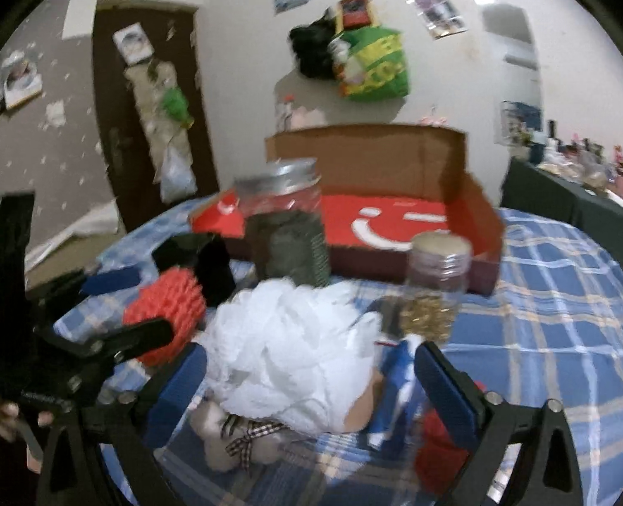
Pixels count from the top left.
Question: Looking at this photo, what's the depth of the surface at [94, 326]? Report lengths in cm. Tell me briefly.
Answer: The surface at [94, 326] has a depth from the camera of 22.1 cm.

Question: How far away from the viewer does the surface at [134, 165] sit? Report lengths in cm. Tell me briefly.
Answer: The surface at [134, 165] is at a depth of 105.9 cm.

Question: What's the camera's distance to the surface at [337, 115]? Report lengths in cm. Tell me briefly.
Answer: The z-distance from the camera to the surface at [337, 115] is 120.7 cm.

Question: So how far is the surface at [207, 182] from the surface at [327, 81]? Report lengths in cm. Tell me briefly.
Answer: Going straight from the surface at [207, 182] to the surface at [327, 81] covers 102.7 cm.

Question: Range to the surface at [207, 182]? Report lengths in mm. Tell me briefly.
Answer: The camera sees the surface at [207, 182] at a depth of 1614 mm.

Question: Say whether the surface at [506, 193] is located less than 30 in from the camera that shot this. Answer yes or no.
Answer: No

